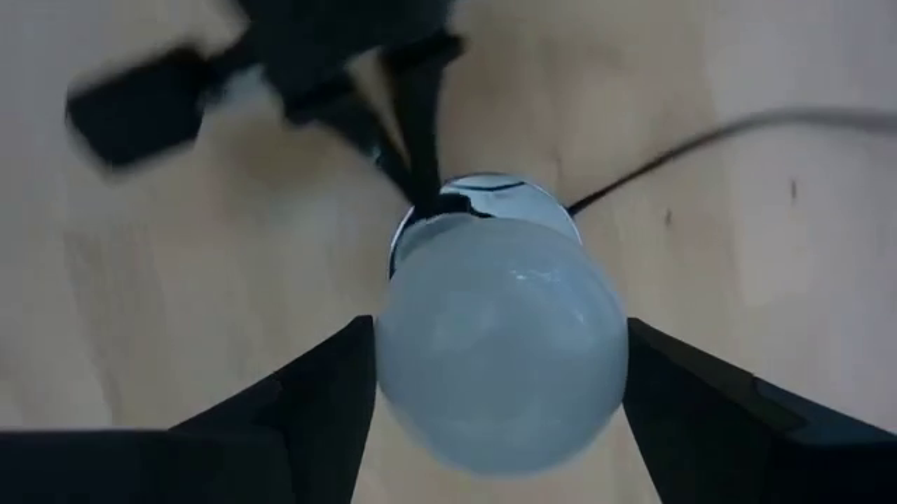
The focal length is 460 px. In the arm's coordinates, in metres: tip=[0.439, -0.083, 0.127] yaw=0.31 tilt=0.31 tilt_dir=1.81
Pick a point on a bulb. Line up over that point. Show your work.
Bulb: at (499, 349)
Where the gripper would land: (496, 331)
Error right in the image ≈ -0.001 m
Error up in the image ≈ -0.002 m
Image right, in the arm's axes = (cos(yaw), sin(yaw)) = (cos(0.31), sin(0.31)) = (0.952, 0.305)
Image up, in the arm's axes = (-sin(yaw), cos(yaw)) = (-0.305, 0.952)
Move = error right × image right + error up × image up = -0.001 × (0.952, 0.305) + (-0.002) × (-0.305, 0.952) = (0.000, -0.002) m
Target = tip + move = (0.439, -0.083) + (0.000, -0.002) = (0.439, -0.085) m
Length of the move = √(0.000² + (-0.002)²) = 0.002 m
Lined up before moving (within 0.02 m)? 0.002 < 0.02, so yes
